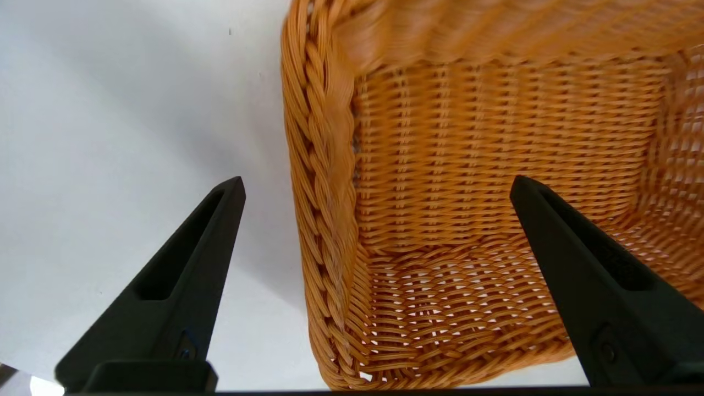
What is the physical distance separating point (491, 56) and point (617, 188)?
5.65 inches

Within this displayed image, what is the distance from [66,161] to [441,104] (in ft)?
0.68

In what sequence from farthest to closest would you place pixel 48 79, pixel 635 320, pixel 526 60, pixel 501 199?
pixel 501 199 → pixel 526 60 → pixel 48 79 → pixel 635 320

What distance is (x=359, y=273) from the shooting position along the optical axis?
0.22m

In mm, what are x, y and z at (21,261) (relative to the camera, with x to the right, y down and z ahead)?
(-189, 33, 197)

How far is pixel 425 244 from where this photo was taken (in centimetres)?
23.4

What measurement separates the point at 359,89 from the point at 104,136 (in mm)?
138

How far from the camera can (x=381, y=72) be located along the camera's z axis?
0.19m

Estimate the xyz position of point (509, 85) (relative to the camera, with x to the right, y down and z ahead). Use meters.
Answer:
(0.090, -0.069, 0.209)

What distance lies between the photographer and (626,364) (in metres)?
0.07

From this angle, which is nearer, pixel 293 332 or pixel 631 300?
pixel 631 300

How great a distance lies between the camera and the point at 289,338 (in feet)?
0.85

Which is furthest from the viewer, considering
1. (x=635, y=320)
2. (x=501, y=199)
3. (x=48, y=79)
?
(x=501, y=199)

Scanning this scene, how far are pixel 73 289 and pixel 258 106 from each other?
15.5cm

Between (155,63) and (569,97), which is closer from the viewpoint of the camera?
(155,63)

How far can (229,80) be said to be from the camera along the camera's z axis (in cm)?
19.3

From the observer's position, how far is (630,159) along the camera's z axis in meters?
0.25

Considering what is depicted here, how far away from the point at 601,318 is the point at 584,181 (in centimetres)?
20.1

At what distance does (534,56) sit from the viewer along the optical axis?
0.670 feet

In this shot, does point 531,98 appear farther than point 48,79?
Yes

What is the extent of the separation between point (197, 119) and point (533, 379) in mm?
354

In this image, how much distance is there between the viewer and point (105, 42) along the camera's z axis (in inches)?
6.83

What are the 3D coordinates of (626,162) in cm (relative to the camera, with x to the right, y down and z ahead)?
(18.9, -2.8, 24.7)
